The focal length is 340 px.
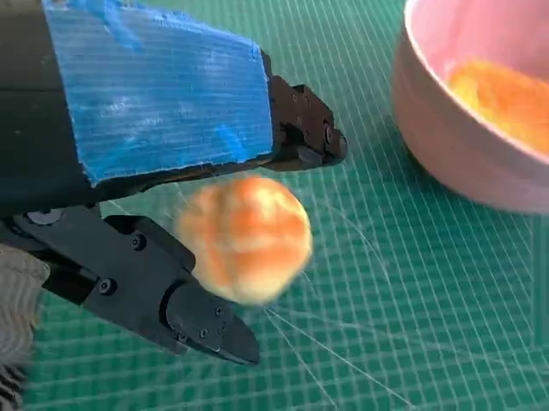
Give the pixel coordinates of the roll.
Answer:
[250, 235]

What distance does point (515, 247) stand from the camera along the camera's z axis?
0.791ft

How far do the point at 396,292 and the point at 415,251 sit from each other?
35 mm

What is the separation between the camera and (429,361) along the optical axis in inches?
7.73

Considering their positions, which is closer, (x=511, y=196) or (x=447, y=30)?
(x=511, y=196)

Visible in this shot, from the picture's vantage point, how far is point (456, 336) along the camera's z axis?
0.673 ft

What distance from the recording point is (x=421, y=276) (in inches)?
8.76

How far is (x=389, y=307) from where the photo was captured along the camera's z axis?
0.210m

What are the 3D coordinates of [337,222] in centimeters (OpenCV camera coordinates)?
(4.5, 1.0, 23.5)

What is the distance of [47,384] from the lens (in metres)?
0.170

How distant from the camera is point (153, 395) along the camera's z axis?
17.3 cm

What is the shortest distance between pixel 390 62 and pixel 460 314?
0.241 meters

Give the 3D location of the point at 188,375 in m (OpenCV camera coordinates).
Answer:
(-0.046, 0.090, 0.179)

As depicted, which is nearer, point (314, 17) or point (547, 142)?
point (547, 142)

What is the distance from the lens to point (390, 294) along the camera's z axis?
0.214m

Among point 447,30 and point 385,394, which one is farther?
point 447,30

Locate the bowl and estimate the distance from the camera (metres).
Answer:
(446, 128), 0.175 metres

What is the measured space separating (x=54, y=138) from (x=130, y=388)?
6.54 inches

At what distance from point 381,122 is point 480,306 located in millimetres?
160
